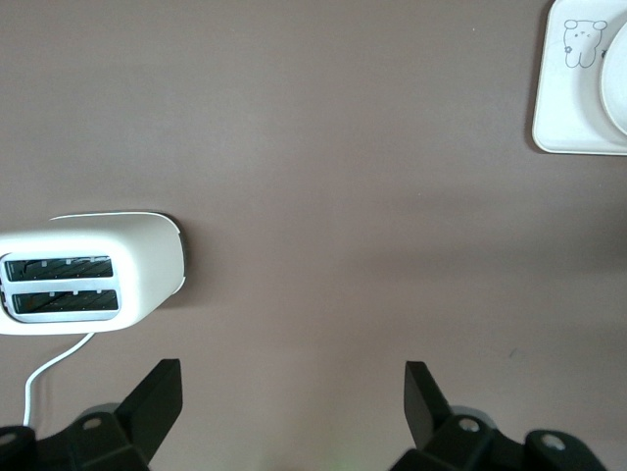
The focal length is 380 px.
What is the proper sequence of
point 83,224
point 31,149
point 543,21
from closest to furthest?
point 83,224 < point 543,21 < point 31,149

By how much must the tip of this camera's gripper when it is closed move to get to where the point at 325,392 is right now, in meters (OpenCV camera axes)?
(0.026, 0.201, 0.488)

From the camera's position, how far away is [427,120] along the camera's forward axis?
0.565 metres

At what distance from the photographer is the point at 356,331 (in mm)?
631

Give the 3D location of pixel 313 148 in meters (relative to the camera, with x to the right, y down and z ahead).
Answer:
(-0.004, -0.137, 0.574)

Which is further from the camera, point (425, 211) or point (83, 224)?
point (425, 211)

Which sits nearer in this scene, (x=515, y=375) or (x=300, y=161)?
(x=300, y=161)

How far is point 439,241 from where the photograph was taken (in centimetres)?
60.1

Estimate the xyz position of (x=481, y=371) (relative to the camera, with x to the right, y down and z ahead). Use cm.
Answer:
(28.2, 22.5, 64.5)

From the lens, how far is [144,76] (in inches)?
21.78

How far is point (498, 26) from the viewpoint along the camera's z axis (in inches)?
21.25

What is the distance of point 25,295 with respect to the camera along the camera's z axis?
1.538 ft

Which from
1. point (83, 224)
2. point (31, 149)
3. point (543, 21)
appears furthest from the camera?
point (31, 149)

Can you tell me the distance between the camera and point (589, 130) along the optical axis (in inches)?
22.19

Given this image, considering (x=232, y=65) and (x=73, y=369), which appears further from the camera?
(x=73, y=369)

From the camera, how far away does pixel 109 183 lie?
584mm

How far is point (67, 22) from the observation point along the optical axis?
0.539 meters

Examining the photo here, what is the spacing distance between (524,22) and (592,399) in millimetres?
627

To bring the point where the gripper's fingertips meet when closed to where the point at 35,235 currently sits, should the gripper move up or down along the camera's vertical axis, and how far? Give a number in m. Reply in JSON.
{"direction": "up", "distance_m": 0.067}

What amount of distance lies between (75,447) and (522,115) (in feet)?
2.104

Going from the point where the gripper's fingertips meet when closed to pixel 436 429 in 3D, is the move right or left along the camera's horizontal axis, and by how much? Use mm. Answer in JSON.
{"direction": "right", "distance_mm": 46}

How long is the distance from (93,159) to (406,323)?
557 mm

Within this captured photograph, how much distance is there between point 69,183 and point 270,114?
0.331 meters

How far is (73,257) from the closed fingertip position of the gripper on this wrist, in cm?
40.3

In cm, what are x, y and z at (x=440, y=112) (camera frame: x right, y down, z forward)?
(18.4, -18.9, 56.3)

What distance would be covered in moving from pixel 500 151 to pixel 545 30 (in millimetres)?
176

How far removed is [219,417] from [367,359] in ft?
0.917
